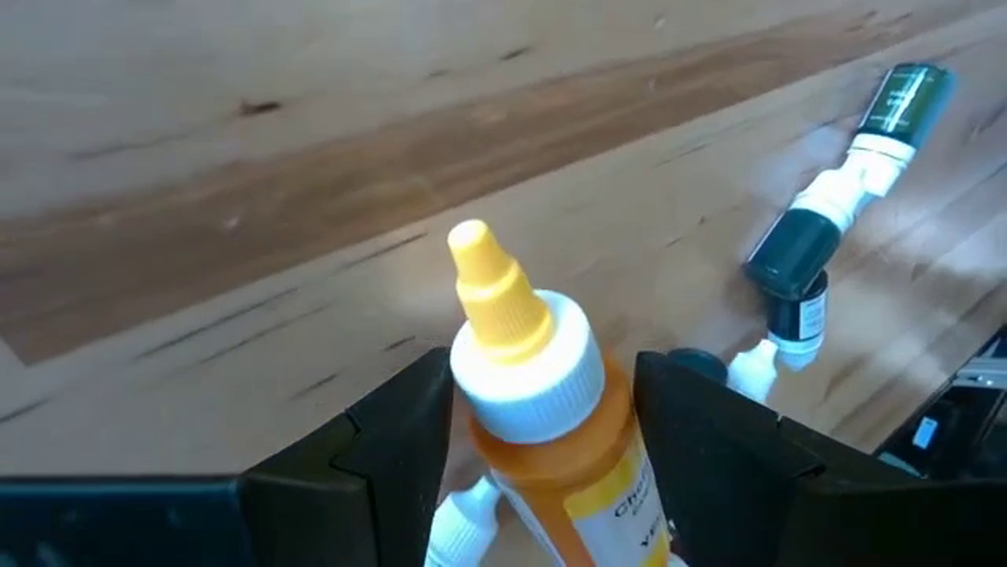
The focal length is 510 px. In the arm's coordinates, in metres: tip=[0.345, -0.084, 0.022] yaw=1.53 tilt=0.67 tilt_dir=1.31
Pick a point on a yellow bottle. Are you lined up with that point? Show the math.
Yellow bottle: at (543, 410)
Going straight down, the gripper lands at: (553, 376)
Error right in the picture ≈ -0.015 m
Error up in the picture ≈ 0.009 m (measured in the arm's xy plane; from this camera angle, the point appears below the landing spot)
Picture right, in the arm's axes = (cos(yaw), sin(yaw)) = (cos(1.53), sin(1.53)) = (0.041, 0.999)
Picture up, in the arm's axes = (-sin(yaw), cos(yaw)) = (-0.999, 0.041)
Move = error right × picture right + error up × picture up = -0.015 × (0.041, 0.999) + 0.009 × (-0.999, 0.041) = (-0.010, -0.015) m
Target = tip + move = (0.345, -0.084) + (-0.010, -0.015) = (0.335, -0.099) m
Distance to move = √((-0.010)² + (-0.015)²) = 0.018 m
Lined up (within 0.02 m)? 0.018 < 0.02, so yes
